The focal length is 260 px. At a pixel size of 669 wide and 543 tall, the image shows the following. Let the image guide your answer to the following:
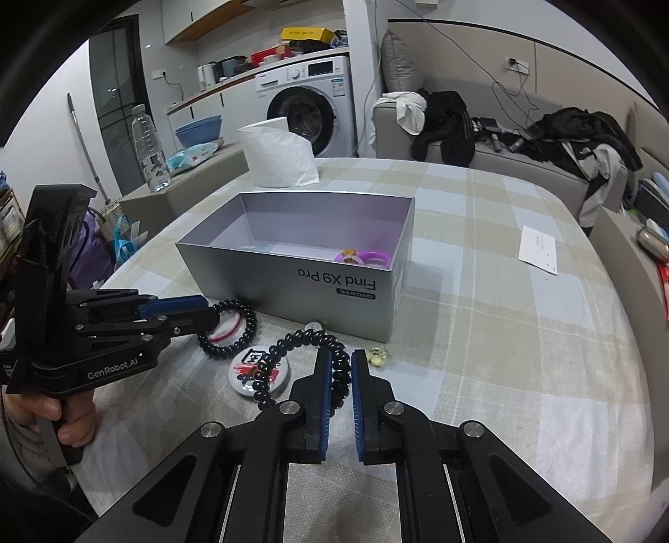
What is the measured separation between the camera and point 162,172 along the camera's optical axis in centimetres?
43.2

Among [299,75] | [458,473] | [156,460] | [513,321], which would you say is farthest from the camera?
[299,75]

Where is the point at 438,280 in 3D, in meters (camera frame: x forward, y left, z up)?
(0.211, -0.083, 0.009)

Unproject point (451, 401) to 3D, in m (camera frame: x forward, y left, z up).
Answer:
(0.135, -0.066, -0.067)

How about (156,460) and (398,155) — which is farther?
(398,155)

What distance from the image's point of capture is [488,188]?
358 mm

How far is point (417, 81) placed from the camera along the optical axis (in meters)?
1.055

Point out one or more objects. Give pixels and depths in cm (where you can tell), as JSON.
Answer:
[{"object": "grey open box", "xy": [292, 288], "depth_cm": 16.6}, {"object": "white tissue pack", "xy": [278, 154], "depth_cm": 39.4}, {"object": "red-rimmed white badge", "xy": [225, 330], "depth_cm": 19.1}, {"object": "round flag badge", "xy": [243, 365], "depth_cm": 16.1}, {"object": "black coil bracelet", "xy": [249, 331]}, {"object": "white card", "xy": [539, 250], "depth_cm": 22.9}]

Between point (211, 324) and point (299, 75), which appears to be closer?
point (211, 324)

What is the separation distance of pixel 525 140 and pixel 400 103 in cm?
61.8

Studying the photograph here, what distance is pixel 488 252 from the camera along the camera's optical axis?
23.4cm

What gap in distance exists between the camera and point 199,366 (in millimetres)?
169

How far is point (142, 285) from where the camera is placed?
25.6 cm

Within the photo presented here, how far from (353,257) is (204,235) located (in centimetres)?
14.2

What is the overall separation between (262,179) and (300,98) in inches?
44.66

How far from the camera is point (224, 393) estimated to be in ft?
0.498

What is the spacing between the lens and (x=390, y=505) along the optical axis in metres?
0.096

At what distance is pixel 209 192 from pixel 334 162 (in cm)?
29.2
